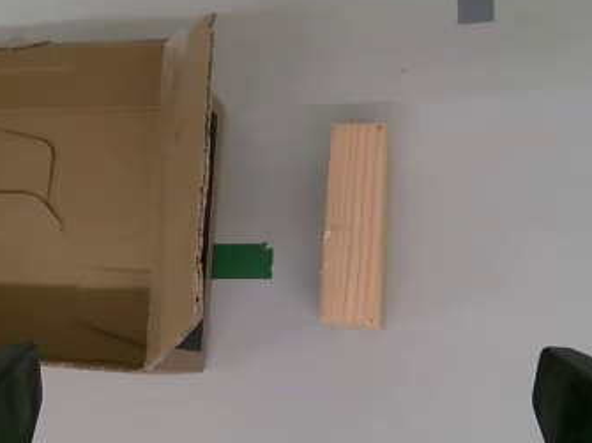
| the point at (317, 380) distance from lens | 46.5 centimeters |
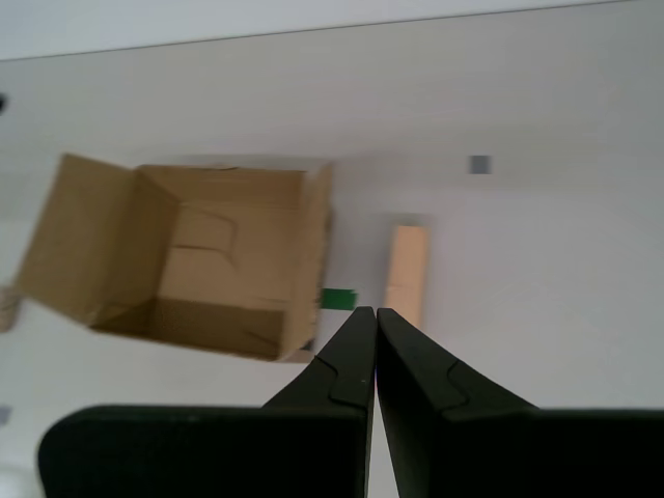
| the point at (369, 233) distance from lens | 51.5 centimeters |
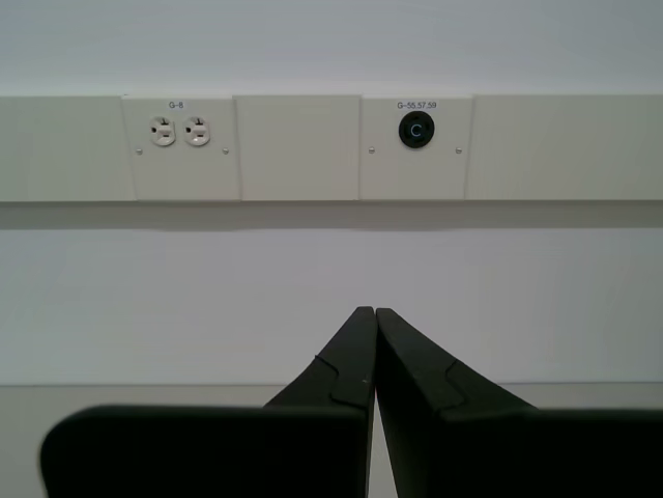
| the point at (442, 58) distance from lens | 49.1 centimeters |
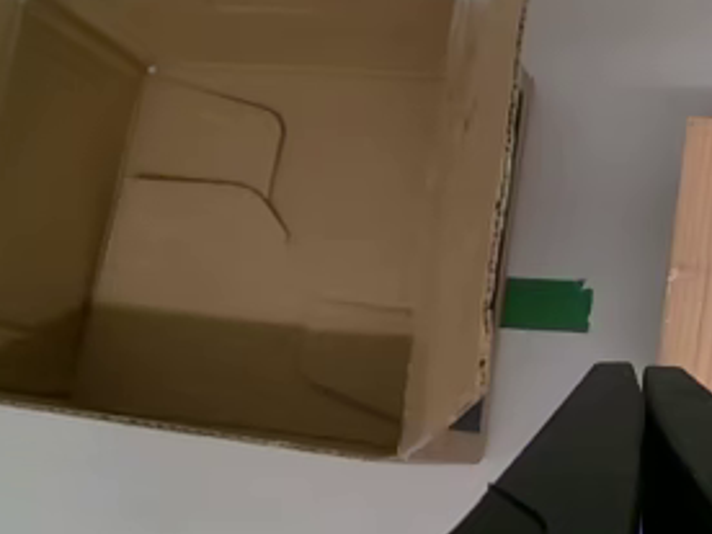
| the point at (114, 509) distance from lens | 56.7 centimeters |
